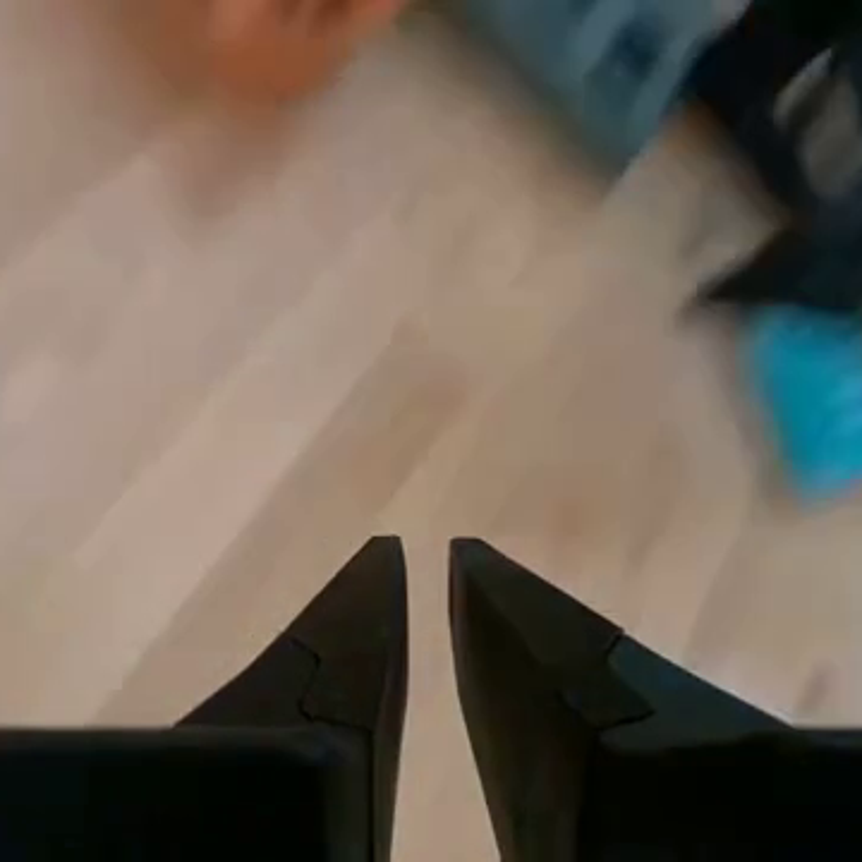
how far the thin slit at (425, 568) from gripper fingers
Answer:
25.5 cm
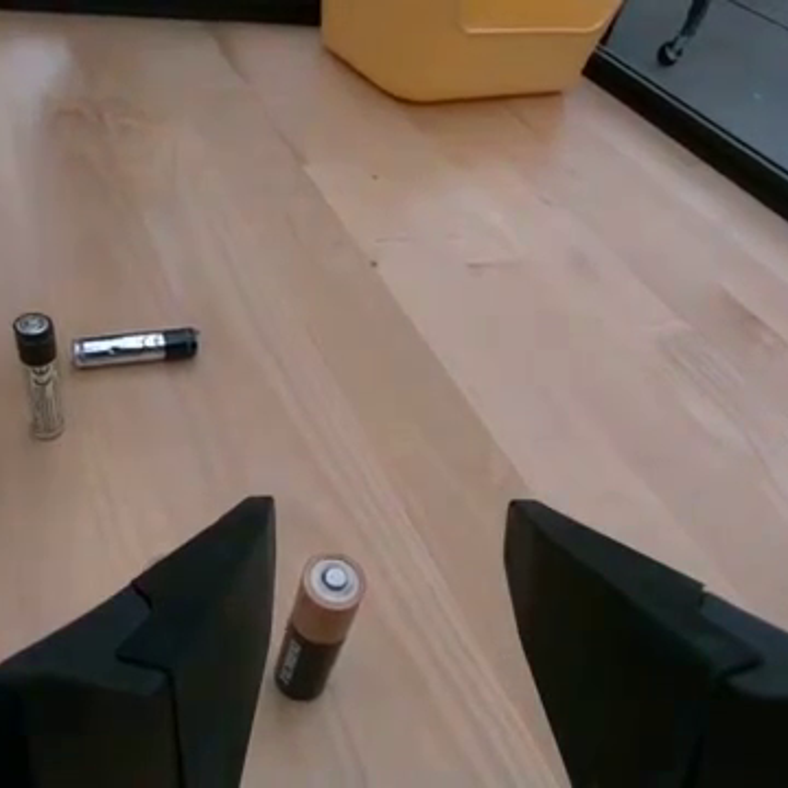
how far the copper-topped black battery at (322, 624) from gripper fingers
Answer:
5.4 cm
